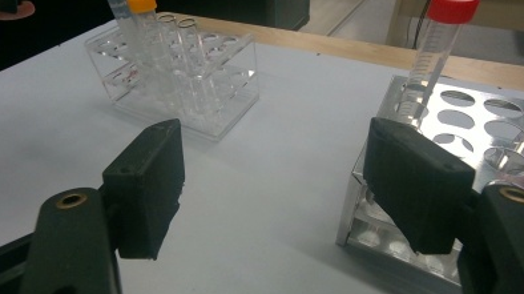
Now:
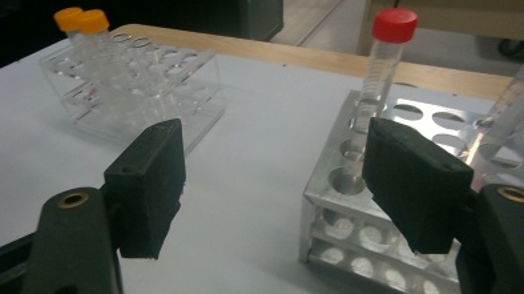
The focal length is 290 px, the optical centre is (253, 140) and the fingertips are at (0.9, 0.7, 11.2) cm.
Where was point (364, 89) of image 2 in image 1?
[411, 74]
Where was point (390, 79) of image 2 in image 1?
[441, 63]
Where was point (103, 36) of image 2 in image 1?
[149, 17]
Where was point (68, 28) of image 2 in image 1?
[117, 8]
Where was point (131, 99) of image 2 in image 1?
[169, 81]
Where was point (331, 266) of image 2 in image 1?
[370, 250]
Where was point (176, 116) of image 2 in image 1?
[213, 100]
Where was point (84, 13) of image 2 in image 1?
out of view
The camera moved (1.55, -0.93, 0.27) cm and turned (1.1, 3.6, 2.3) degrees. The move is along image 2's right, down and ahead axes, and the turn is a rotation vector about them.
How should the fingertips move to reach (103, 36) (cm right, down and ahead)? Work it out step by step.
Match in image 1: (149, 17)
Lens distortion: small
Without the rotation = (149, 17) rotated by (-1.1, -3.6, -2.3) degrees = (124, 25)
Disparity in x = 124 − 103 = 21 px
Pixels from centre = 124 − 253 = -129 px
Depth = (focal length × move right − pixels from centre × move ahead) / disparity = (290 × 1.55 − (-129) × 0.27) / 21 = (449.5 − (-34.83)) / 21 = 484.33 / 21 = 23.1 cm
Right of the camera ≈ -12.1 cm
Down from the camera ≈ -8.4 cm
Offset = (right, down, depth) − fingertips = (-12.1, -8.4, 23.1) − (0.9, 0.7, 11.2) = (-13.0, -9.1, 11.9) cm
Would closing now pinch that exact spot? no
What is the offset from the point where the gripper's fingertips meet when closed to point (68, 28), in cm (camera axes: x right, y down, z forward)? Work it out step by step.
Match in image 1: (117, 8)
Lens distortion: small
Without the rotation = (117, 8) rotated by (-1.1, -3.6, -2.3) degrees = (90, 17)
Disparity in x = 90 − 68 = 22 px
Pixels from centre = 90 − 253 = -163 px
Depth = (focal length × move right − pixels from centre × move ahead) / disparity = (290 × 1.55 − (-163) × 0.27) / 22 = (449.5 − (-44.01)) / 22 = 493.51 / 22 = 22.4 cm
Right of the camera ≈ -14.4 cm
Down from the camera ≈ -8.8 cm
Offset = (right, down, depth) − fingertips = (-14.4, -8.8, 22.4) − (0.9, 0.7, 11.2) = (-15.3, -9.5, 11.2) cm
Would closing now pinch that exact spot? no
